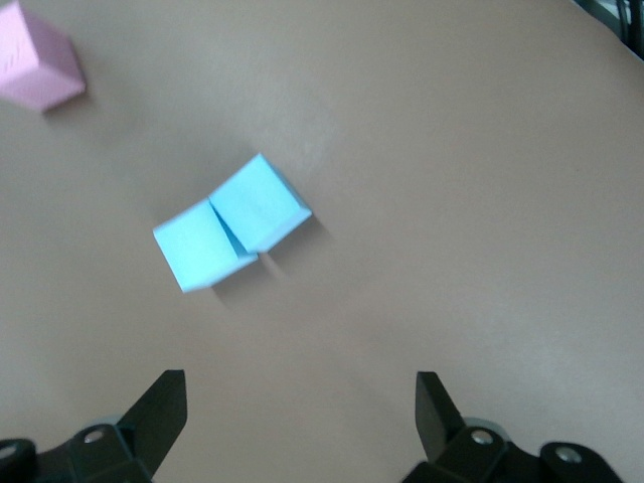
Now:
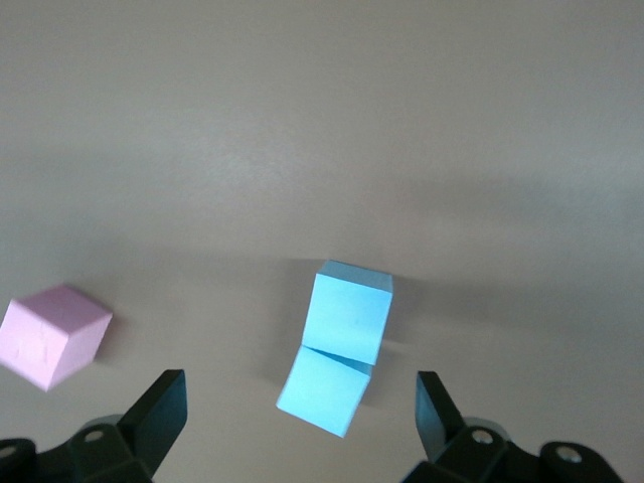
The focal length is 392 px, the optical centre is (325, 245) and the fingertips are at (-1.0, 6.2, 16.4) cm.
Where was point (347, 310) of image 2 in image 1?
[259, 197]
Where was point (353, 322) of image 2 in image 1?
[257, 208]
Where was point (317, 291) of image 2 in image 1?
[249, 169]
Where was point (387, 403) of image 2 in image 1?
[237, 306]
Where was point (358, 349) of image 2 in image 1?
[245, 232]
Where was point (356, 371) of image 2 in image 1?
[231, 246]
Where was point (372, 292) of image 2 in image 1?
[290, 199]
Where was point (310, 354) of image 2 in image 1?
[208, 210]
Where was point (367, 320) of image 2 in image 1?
[269, 215]
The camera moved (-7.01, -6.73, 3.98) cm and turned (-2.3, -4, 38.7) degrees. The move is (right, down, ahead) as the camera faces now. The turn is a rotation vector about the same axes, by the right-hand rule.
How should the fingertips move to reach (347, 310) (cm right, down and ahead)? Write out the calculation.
Same point in image 1: (259, 197)
Lens distortion: small
With the camera's turn undone = (259, 197) rotated by (2.3, 4, -38.7) degrees = (264, 225)
Parallax in y = 225 - 310 = -85 px
Pixels from centre = 225 - 245 = -20 px
Depth = (focal length · move down - pixels from centre · move ahead) / parallax = (392 · (-6.73) - (-20) · 3.98) / (-85) = (-2638.16 - (-79.6)) / (-85) = -2558.56 / (-85) = 30.1 cm
Right of the camera = (x - centre x) · depth / focal length = (347 - 325) · 30.1 / 392 = 1.7 cm
Down from the camera = (y - centre y) · depth / focal length = (310 - 245) · 30.1 / 392 = 5.0 cm
From the fingertips = (right, down, depth) - fingertips = (1.7, 5.0, 30.1) - (-1.0, 6.2, 16.4) = (2.7, -1.2, 13.7) cm
Is that point where the fingertips would close? no
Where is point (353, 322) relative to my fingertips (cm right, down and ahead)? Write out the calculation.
Same point in image 1: (257, 208)
Lens distortion: small
With the camera's turn undone = (257, 208) rotated by (2.3, 4, -38.7) degrees = (270, 235)
Parallax in y = 235 - 322 = -87 px
Pixels from centre = 235 - 245 = -10 px
Depth = (focal length · move down - pixels from centre · move ahead) / parallax = (392 · (-6.73) - (-10) · 3.98) / (-87) = (-2638.16 - (-39.8)) / (-87) = -2598.36 / (-87) = 29.9 cm
Right of the camera = (x - centre x) · depth / focal length = (353 - 325) · 29.9 / 392 = 2.1 cm
Down from the camera = (y - centre y) · depth / focal length = (322 - 245) · 29.9 / 392 = 5.9 cm
From the fingertips = (right, down, depth) - fingertips = (2.1, 5.9, 29.9) - (-1.0, 6.2, 16.4) = (3.1, -0.3, 13.5) cm
Is that point where the fingertips would close? no
